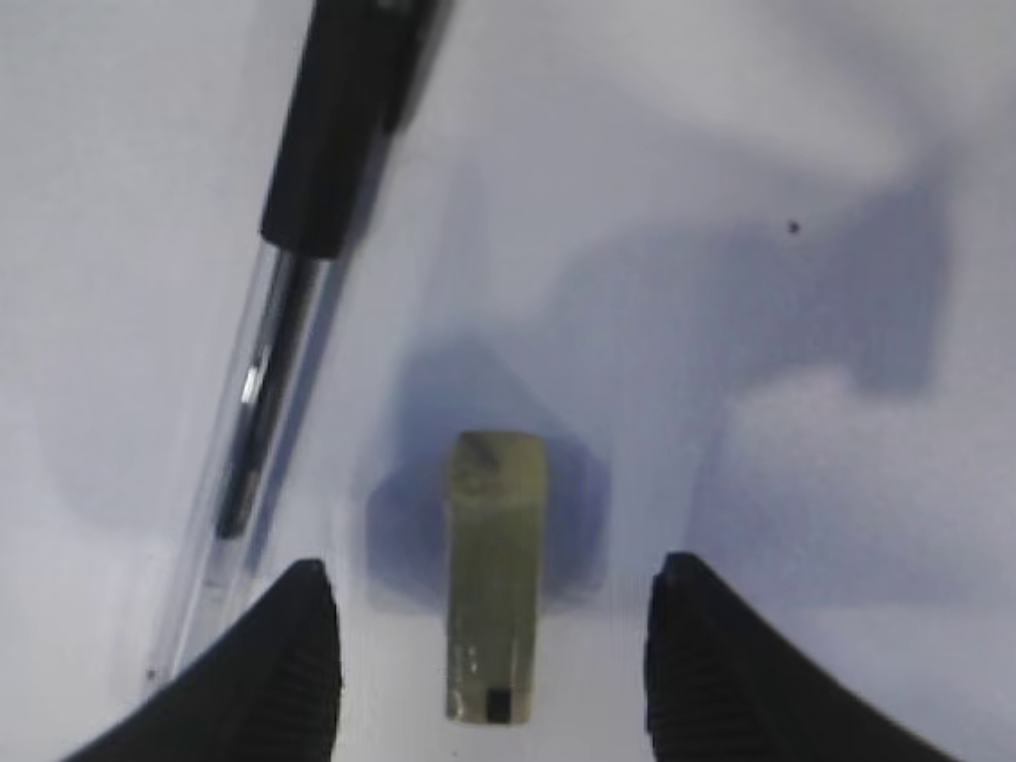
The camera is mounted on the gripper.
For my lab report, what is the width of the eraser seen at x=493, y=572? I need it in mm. About 11 mm.
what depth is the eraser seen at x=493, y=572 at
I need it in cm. About 10.8 cm.
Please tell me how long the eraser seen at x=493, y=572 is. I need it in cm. About 3.8 cm.
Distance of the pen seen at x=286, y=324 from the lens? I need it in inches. About 4.6 in.
